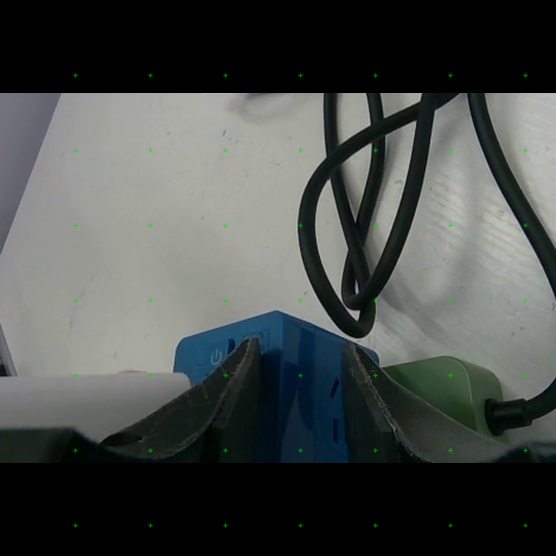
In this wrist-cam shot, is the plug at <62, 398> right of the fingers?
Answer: No
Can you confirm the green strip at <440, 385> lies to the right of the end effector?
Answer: Yes
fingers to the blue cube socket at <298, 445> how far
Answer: ~28 mm
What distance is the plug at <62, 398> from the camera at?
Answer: ~122 mm
